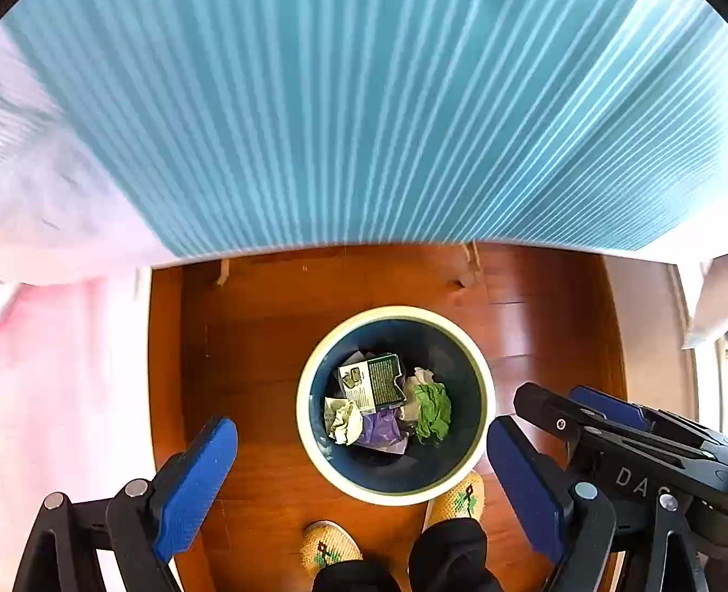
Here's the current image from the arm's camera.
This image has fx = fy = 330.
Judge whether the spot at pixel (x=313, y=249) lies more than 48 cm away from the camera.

yes

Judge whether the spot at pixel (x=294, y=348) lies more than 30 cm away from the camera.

yes

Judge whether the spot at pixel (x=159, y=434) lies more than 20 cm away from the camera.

yes

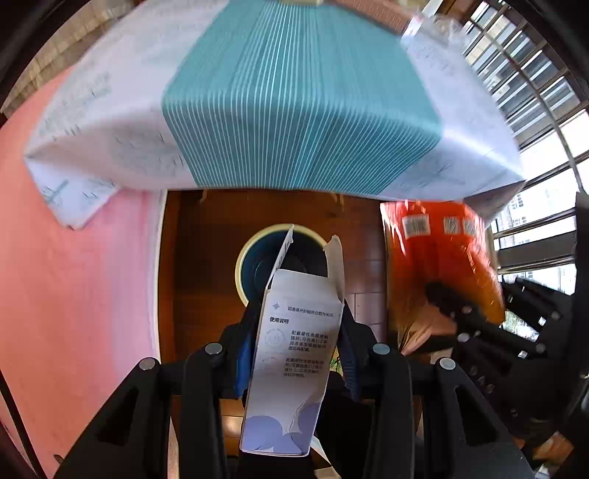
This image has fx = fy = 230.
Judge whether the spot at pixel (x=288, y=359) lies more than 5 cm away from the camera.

yes

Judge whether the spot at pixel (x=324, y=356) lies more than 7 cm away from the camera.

yes

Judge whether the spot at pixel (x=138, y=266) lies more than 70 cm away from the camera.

no

